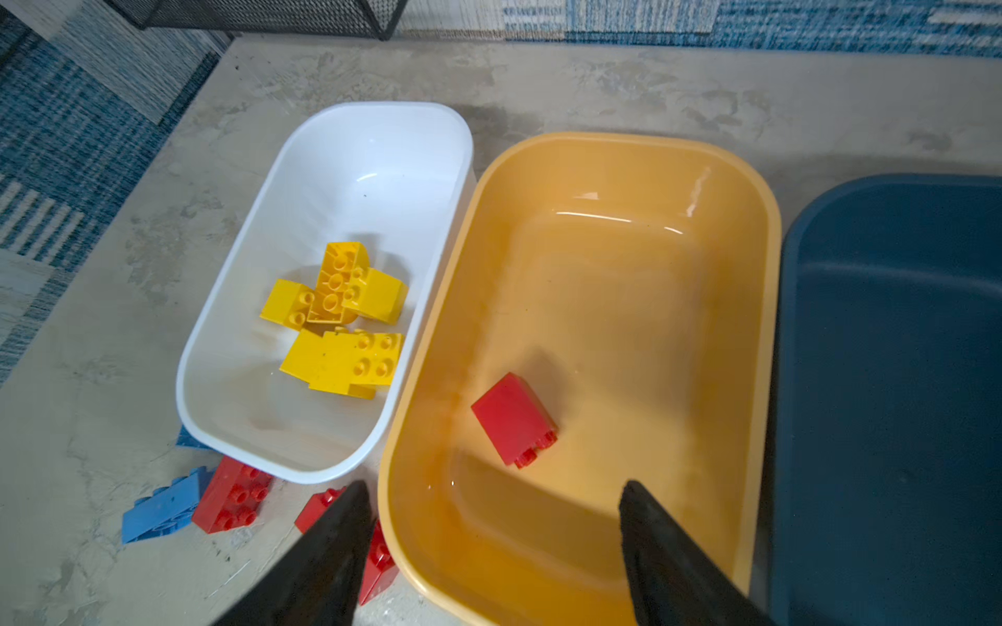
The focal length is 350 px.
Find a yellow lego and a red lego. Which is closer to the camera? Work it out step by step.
Yellow lego: at (290, 298), depth ~ 27.0 cm
Red lego: at (509, 411), depth ~ 20.5 cm
Compare the depths: 20.5 < 27.0
Closer to the camera: red lego
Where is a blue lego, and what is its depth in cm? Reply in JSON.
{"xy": [158, 516], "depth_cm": 24.2}
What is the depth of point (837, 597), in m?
0.171
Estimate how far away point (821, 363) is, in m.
0.202
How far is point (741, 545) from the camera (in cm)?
13.6
